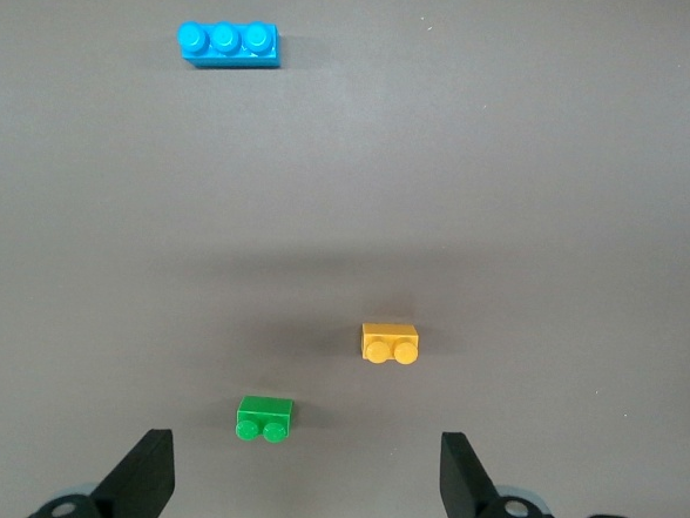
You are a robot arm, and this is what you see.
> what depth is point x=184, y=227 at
about 52.5 centimetres
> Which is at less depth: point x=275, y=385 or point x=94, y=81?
point x=94, y=81
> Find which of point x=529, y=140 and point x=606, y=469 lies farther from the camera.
point x=606, y=469
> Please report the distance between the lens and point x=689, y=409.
about 58.7 centimetres
